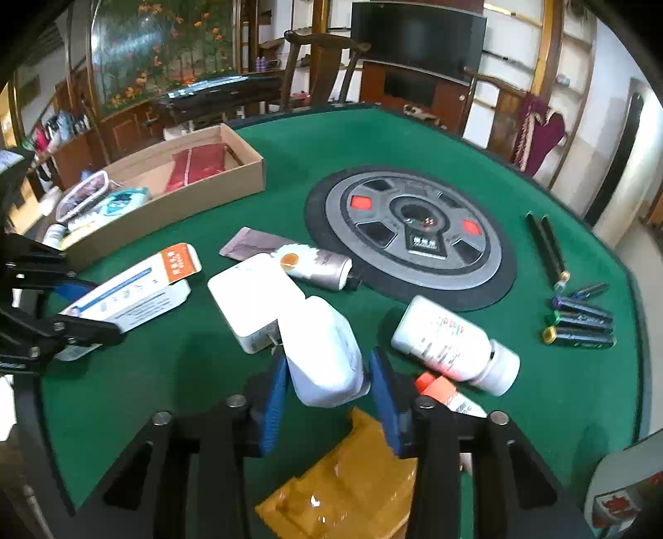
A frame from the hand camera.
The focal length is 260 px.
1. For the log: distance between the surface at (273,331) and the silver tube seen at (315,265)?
5.3cm
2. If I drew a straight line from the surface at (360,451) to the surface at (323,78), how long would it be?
100.4cm
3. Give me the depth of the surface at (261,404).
7.8cm
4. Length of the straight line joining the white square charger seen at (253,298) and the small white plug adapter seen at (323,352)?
5.9cm
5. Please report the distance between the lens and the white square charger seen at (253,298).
14.2cm
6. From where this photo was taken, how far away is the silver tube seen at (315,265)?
16.8cm
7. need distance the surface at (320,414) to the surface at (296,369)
4.0cm
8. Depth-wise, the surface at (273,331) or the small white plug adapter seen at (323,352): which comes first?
The small white plug adapter seen at (323,352)
